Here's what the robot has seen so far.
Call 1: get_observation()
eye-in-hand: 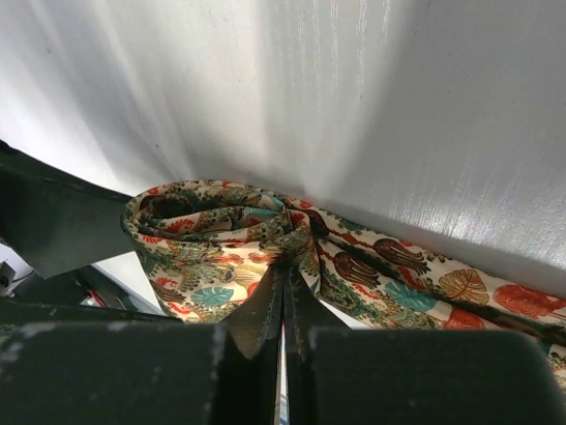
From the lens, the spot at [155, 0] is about 13.4 centimetres away.
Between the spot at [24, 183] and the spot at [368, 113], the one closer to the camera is the spot at [368, 113].
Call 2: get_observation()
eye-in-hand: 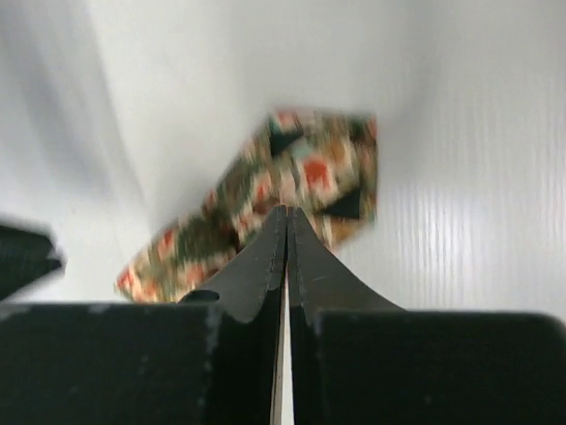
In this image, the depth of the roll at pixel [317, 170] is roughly 20.4 centimetres.
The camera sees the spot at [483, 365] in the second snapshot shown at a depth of 3.3 centimetres.
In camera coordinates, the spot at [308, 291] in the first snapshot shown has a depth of 10.4 centimetres.
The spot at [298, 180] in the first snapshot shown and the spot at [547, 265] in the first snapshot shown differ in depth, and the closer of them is the spot at [547, 265] in the first snapshot shown.
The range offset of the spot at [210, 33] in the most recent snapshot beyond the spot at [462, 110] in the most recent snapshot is 4.6 centimetres.
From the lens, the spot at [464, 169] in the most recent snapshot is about 18.3 centimetres away.
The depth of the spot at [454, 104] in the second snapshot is 17.9 centimetres.
